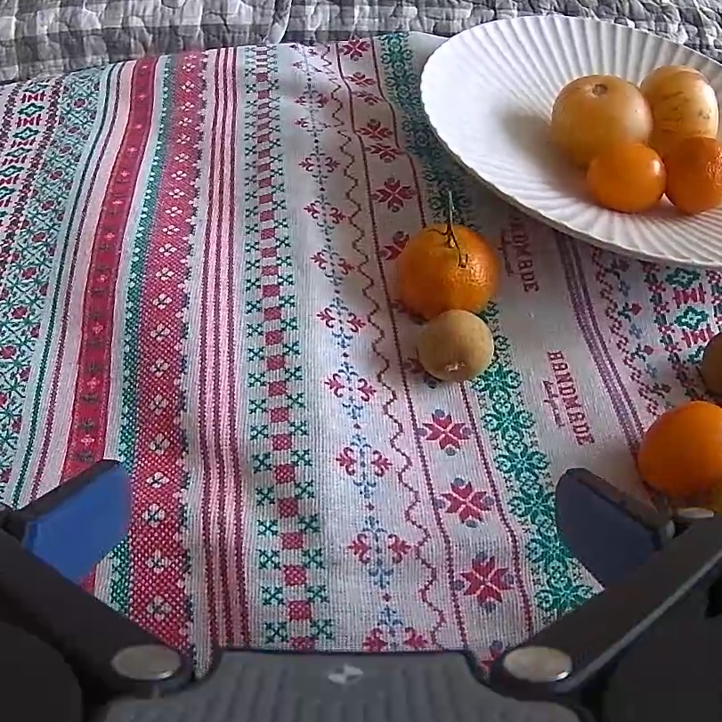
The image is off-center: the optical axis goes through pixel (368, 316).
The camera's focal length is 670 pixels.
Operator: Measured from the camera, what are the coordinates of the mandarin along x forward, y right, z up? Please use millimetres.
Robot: (236, 37, 18)
